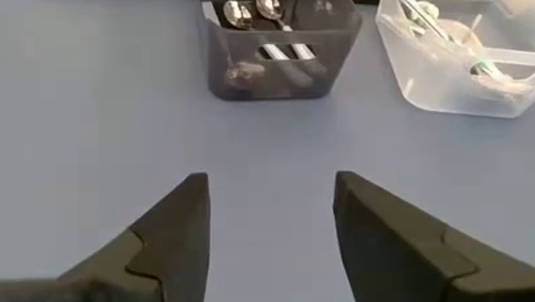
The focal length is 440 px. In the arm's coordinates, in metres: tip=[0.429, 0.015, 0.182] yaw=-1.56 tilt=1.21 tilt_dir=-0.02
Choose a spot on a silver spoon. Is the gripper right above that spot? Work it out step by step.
Silver spoon: at (236, 12)
Where the gripper would land: below the image
Error right in the image: about 0.013 m
Error up in the image: about 0.376 m
Image right, in the arm's axes = (cos(yaw), sin(yaw)) = (cos(-1.56), sin(-1.56)) = (0.011, -1.000)
Image up, in the arm's axes = (-sin(yaw), cos(yaw)) = (1.000, 0.011)
Move = error right * image right + error up * image up = 0.013 * (0.011, -1.000) + 0.376 * (1.000, 0.011) = (0.376, -0.009) m
New position = tip + move = (0.429, 0.015) + (0.376, -0.009) = (0.805, 0.006) m
Distance to move = sqrt(0.376^2 + (-0.009)^2) = 0.376 m
Lined up (within 0.02 m)? 0.376 >= 0.02, so no
